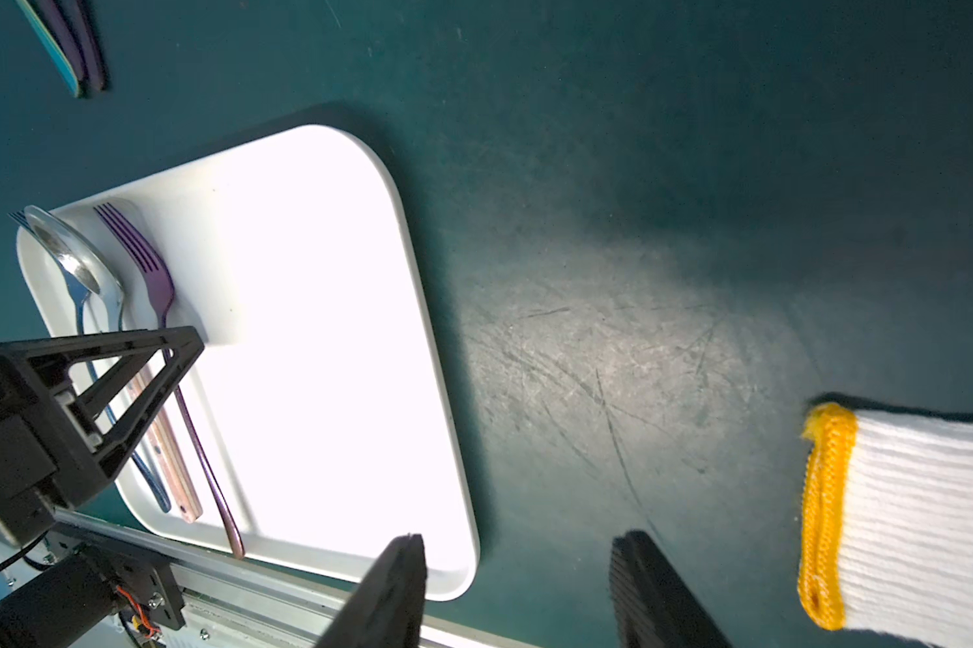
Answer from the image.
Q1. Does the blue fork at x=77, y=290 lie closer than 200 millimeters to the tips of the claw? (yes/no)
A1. no

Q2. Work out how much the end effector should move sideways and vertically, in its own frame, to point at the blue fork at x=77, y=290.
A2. 291 millimeters left, 20 millimeters down

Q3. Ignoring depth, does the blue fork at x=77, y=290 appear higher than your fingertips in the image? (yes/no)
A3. yes

